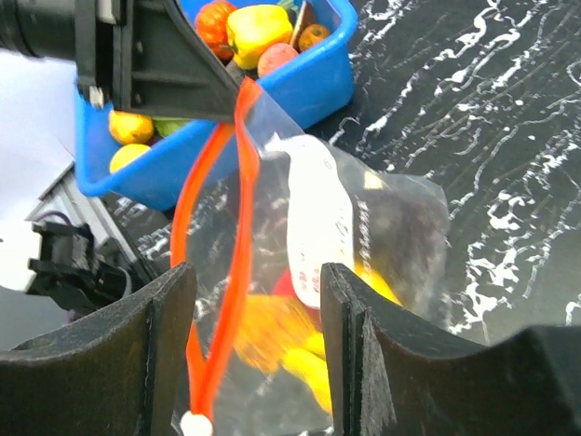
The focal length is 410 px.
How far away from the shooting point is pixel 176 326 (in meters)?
0.117

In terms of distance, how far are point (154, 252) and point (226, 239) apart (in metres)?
0.120

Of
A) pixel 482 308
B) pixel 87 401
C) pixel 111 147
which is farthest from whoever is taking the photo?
pixel 111 147

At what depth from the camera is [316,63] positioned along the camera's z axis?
1.483 ft

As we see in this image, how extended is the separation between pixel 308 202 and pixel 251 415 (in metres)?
0.277

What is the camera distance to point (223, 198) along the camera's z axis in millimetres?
562

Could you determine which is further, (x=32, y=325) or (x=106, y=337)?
(x=32, y=325)

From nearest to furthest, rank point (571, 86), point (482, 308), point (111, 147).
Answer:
point (482, 308) → point (571, 86) → point (111, 147)

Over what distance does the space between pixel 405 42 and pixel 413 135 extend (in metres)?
0.157

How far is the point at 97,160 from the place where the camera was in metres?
0.541

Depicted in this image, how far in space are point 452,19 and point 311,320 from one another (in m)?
0.490

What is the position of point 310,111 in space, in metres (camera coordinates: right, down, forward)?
(0.025, -0.136, 0.520)

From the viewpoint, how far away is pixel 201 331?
48.5 cm

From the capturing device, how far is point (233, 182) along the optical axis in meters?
0.569

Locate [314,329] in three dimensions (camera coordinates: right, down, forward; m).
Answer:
(0.013, 0.064, 0.232)

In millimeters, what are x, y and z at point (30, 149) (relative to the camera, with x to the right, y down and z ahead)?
(-451, -119, 682)

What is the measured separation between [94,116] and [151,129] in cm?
8.5

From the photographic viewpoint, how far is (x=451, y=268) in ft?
1.316

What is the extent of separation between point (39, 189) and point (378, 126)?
2.035 ft

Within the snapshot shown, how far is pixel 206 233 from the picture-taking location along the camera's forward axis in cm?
54.7

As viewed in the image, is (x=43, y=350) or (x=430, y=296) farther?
(x=430, y=296)

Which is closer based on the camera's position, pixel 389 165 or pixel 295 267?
pixel 295 267

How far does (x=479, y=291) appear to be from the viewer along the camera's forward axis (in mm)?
382
